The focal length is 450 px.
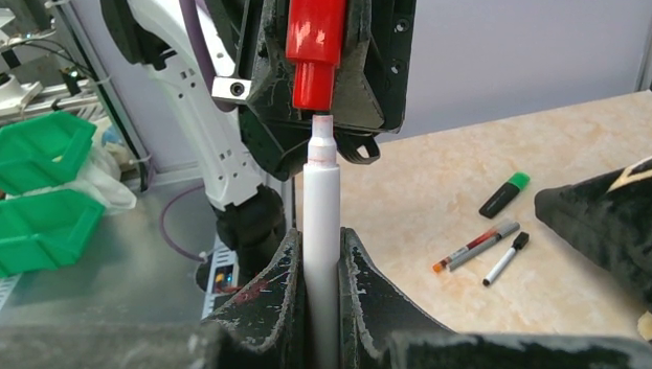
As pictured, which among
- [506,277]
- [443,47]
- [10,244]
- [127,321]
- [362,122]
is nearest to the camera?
[362,122]

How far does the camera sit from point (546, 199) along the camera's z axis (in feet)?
1.933

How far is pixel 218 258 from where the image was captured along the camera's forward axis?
0.717 m

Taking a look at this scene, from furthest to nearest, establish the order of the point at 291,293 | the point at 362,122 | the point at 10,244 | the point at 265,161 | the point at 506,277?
the point at 10,244 > the point at 506,277 > the point at 265,161 > the point at 362,122 > the point at 291,293

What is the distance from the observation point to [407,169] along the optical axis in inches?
31.60

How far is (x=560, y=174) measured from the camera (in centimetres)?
72.1

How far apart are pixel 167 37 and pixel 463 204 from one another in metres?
0.497

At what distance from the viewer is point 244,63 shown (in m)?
0.192

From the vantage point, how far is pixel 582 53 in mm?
848

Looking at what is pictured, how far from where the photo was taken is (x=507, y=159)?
0.774m

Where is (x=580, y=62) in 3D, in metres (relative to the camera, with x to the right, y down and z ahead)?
(0.497, -0.239, 0.858)

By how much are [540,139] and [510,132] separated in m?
0.056

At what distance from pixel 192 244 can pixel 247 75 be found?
61.1 centimetres

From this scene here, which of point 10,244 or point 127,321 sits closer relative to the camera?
point 127,321

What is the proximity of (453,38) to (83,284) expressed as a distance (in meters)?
0.754

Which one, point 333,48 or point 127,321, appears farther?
point 127,321

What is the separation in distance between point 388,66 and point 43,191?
82.5cm

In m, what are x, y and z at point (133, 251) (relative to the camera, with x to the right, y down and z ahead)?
(-0.321, 0.112, 0.766)

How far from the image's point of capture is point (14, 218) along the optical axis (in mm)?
815

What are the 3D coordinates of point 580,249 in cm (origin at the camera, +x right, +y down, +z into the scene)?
(30.9, 7.9, 54.0)

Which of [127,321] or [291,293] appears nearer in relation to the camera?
[291,293]

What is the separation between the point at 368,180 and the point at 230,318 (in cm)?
73.1

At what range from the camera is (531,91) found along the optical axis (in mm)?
893
